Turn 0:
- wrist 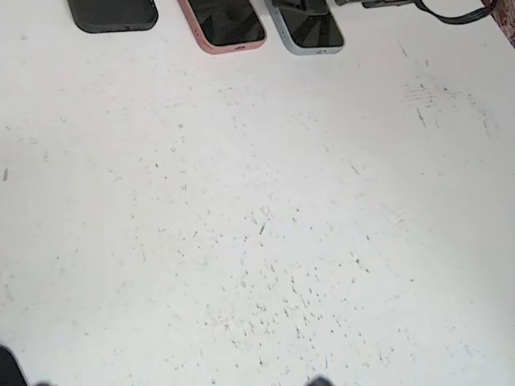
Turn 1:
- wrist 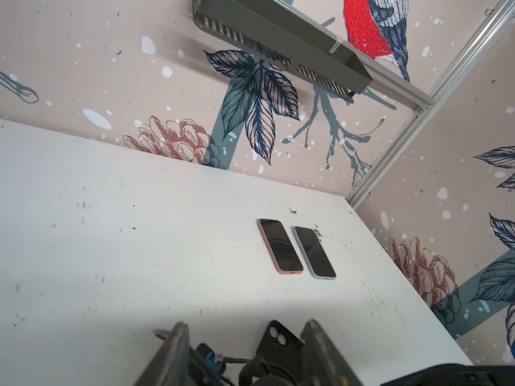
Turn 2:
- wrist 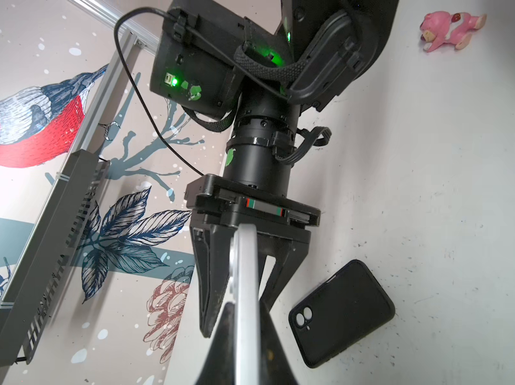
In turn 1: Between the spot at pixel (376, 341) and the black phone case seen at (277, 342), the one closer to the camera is the black phone case seen at (277, 342).
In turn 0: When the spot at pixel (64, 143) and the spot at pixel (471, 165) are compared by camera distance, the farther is the spot at pixel (471, 165).
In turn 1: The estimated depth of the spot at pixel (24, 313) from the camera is 11.7 inches.
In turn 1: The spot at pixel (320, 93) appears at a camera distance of 29.1 inches.
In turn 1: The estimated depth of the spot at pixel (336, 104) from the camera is 30.7 inches.
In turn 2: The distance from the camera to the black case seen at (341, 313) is 12.1 inches.
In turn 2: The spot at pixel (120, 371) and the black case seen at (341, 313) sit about 25.5 inches from each other.
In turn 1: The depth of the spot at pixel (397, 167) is 36.6 inches.
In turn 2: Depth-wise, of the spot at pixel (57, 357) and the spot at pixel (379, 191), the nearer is the spot at pixel (379, 191).
